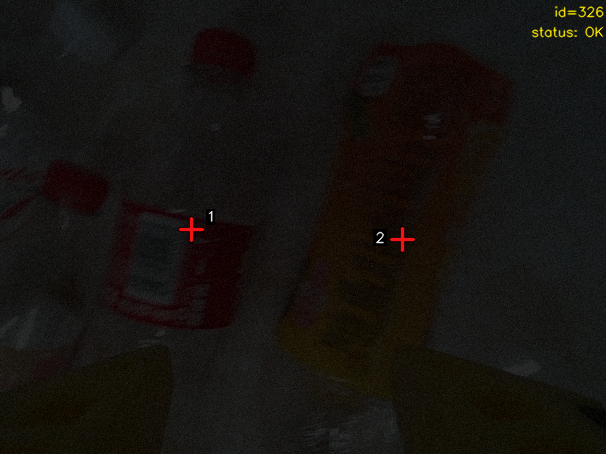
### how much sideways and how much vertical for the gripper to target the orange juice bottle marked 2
right 0.042 m and up 0.004 m

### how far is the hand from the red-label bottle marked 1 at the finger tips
0.078 m

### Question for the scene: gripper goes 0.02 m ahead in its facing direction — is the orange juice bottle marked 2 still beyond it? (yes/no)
yes

